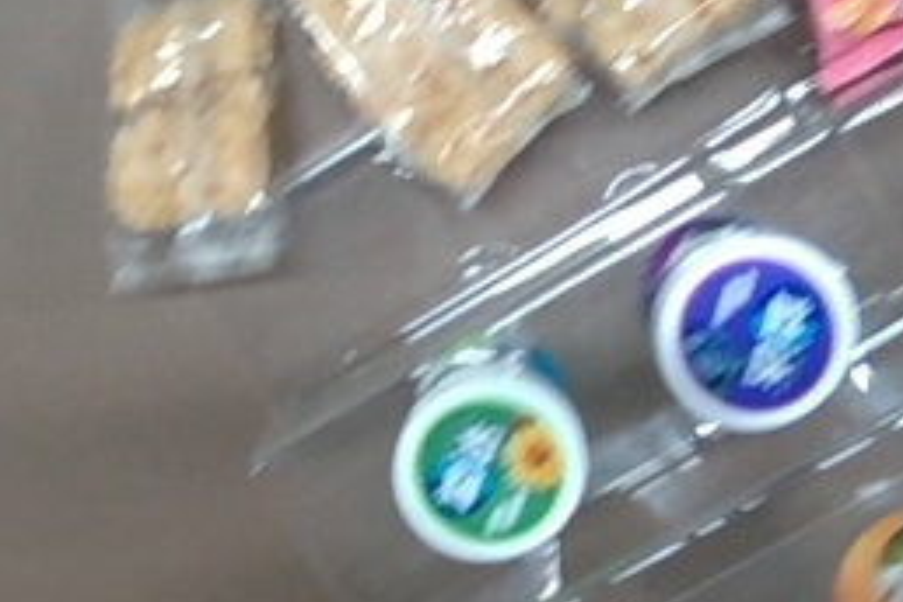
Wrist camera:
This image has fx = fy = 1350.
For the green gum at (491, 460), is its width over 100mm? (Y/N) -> N
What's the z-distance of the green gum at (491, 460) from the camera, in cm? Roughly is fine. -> The depth is 39cm.
